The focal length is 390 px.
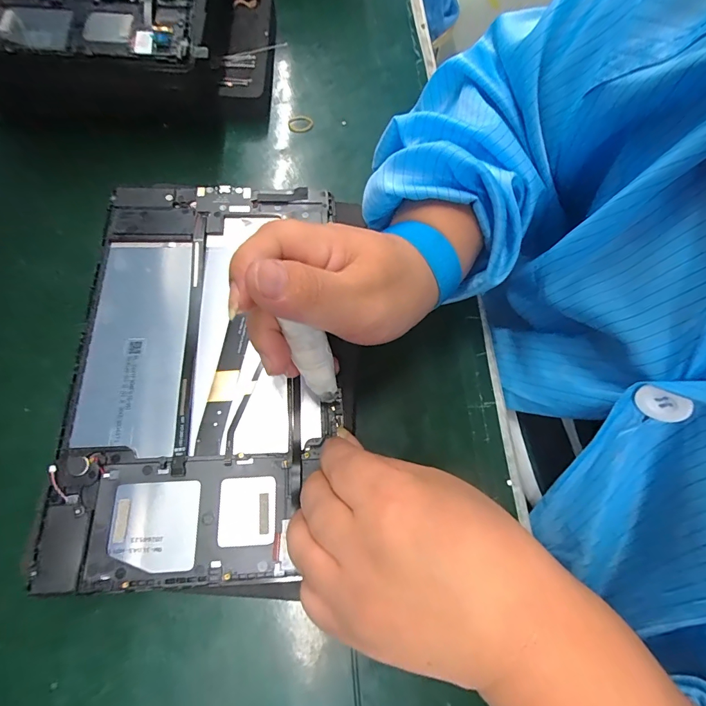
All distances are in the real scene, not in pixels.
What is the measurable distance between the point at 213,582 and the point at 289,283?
14.7cm

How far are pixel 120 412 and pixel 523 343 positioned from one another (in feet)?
0.823

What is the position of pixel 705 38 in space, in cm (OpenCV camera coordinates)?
(12.3, -10.9, 13.4)

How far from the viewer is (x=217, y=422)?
21.3 centimetres

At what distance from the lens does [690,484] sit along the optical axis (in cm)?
16.3

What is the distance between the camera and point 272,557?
190 mm

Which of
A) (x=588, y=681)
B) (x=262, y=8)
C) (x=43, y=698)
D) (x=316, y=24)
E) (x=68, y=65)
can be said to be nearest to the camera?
(x=588, y=681)

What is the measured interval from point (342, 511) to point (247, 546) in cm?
6.8

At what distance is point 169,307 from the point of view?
0.781 feet

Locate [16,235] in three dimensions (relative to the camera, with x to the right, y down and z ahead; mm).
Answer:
(-312, -109, 358)

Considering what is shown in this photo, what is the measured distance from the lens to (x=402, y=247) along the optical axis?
0.192m

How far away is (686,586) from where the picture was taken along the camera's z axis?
0.164 meters

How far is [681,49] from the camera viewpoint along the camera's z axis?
0.144m

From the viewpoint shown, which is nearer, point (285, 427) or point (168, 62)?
point (285, 427)

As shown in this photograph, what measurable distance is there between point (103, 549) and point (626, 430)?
259 mm

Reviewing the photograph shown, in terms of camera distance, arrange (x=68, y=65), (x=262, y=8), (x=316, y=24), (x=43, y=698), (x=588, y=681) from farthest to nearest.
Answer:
(x=316, y=24) → (x=262, y=8) → (x=68, y=65) → (x=43, y=698) → (x=588, y=681)

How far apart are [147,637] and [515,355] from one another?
27.0cm

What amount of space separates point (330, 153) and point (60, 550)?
12.66 inches

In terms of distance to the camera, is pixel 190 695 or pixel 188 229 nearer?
pixel 190 695

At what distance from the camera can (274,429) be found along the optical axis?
0.212 meters

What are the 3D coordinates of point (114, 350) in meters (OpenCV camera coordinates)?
(-0.138, -0.002, 0.223)

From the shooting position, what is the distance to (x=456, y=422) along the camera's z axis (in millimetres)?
246

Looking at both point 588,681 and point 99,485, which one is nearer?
point 588,681
